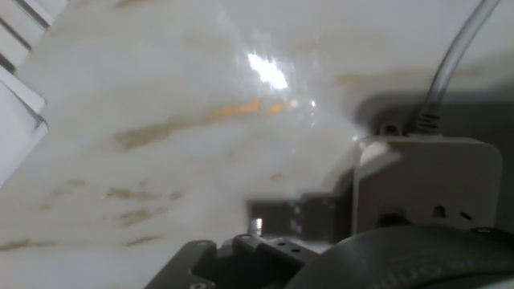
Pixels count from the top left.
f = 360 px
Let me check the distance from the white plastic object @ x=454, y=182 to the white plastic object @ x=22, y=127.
30.3cm

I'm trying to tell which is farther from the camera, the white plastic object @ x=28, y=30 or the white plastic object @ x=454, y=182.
the white plastic object @ x=28, y=30

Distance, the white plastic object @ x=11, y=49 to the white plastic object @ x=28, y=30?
2.0cm

